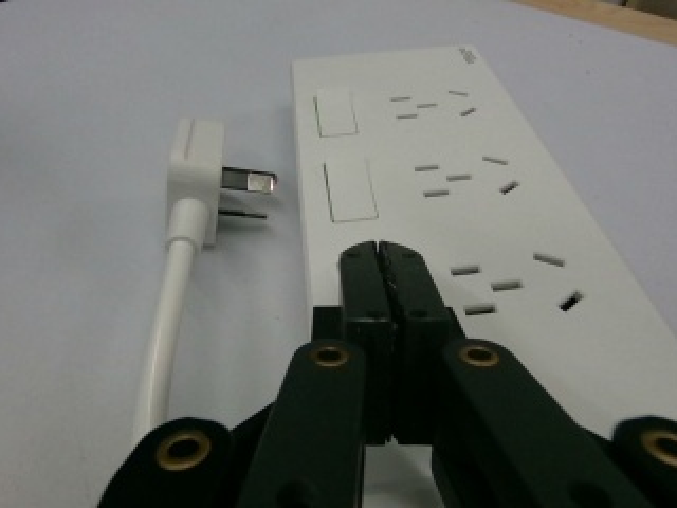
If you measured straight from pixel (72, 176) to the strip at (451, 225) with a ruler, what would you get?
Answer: 16.1 cm.
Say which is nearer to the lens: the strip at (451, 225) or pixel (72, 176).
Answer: The strip at (451, 225).
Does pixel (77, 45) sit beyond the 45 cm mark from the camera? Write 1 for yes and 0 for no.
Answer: 0
